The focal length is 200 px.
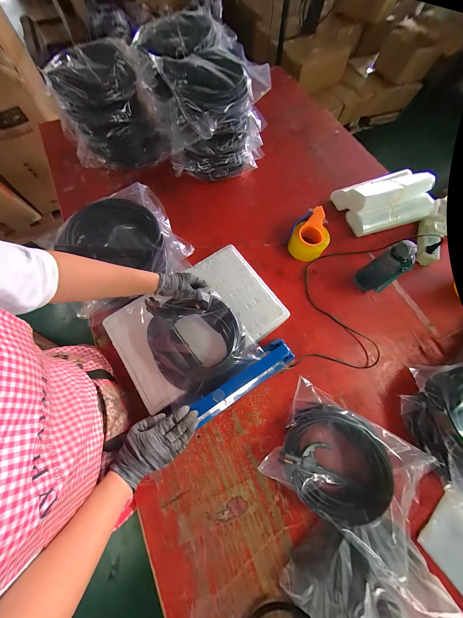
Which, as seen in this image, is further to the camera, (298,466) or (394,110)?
(394,110)

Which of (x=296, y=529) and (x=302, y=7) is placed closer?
(x=296, y=529)

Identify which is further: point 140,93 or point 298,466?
point 140,93

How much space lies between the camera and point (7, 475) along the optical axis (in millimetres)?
172

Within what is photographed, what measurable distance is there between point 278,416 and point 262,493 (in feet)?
0.548

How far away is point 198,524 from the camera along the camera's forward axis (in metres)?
0.437

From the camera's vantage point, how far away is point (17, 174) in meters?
1.224

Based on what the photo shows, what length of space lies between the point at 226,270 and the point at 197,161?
14.82 inches

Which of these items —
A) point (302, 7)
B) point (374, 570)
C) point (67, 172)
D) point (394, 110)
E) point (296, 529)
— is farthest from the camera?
point (394, 110)

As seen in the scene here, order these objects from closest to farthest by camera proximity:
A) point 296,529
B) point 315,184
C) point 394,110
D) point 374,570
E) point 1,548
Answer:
point 1,548 < point 374,570 < point 296,529 < point 315,184 < point 394,110

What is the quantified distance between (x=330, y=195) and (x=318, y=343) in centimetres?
51.9

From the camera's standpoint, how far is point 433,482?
1.525ft

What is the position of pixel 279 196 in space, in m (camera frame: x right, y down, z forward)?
(0.169, -0.399, 0.699)

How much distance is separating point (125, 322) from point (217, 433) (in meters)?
0.369

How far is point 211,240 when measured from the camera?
2.189ft

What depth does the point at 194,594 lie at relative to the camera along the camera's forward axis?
395 mm

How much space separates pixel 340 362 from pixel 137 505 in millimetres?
603

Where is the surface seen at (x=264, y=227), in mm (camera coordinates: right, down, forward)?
(114, -281, 682)

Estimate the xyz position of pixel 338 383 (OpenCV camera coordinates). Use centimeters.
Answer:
(28.8, 19.9, 53.1)

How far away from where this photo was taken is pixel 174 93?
1.759 feet

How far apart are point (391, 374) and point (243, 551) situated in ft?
1.787

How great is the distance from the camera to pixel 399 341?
1.840 ft

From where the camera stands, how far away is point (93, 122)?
0.610 metres
